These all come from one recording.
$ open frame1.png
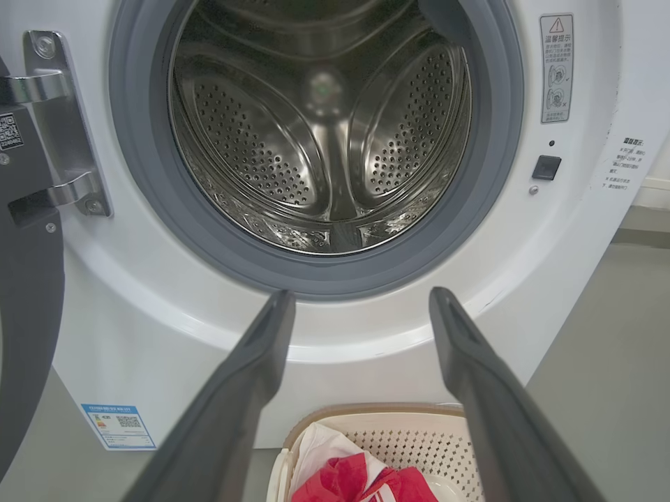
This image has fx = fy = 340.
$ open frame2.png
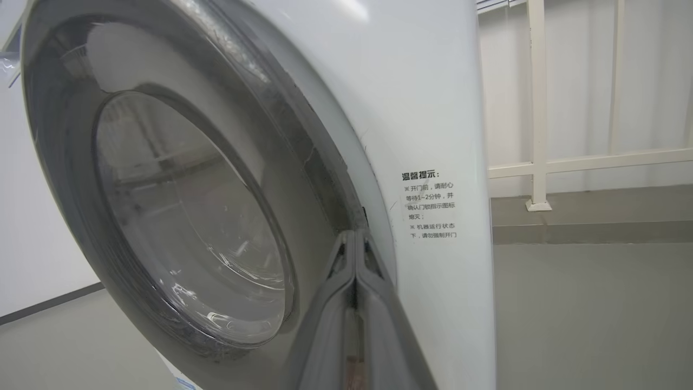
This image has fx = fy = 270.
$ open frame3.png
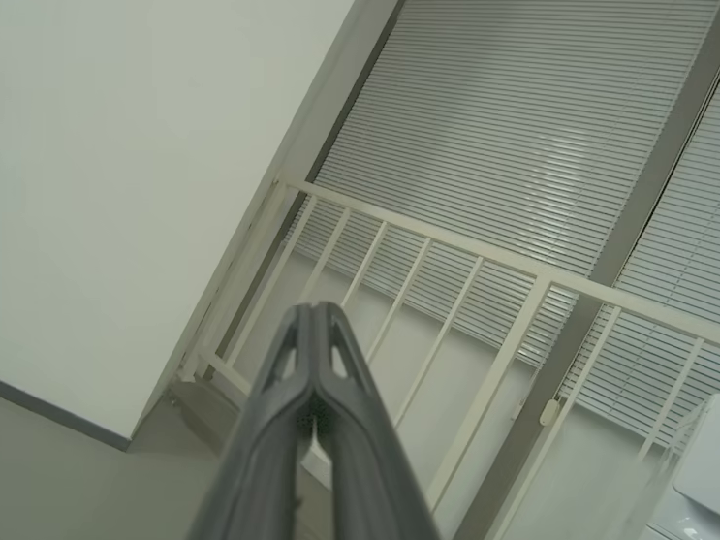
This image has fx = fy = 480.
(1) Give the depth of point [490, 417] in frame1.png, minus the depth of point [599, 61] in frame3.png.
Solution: -73 in
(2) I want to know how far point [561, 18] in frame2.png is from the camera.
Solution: 33 in
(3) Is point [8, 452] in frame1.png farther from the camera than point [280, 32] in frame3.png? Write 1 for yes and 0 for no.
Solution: 0
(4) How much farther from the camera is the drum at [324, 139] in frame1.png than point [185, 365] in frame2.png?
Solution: 11 in
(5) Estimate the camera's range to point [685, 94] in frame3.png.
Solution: 67 in
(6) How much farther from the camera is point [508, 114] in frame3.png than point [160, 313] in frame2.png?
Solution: 64 in
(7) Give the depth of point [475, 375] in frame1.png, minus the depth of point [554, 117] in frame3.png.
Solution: -72 in
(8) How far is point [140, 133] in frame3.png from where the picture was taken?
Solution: 52 in
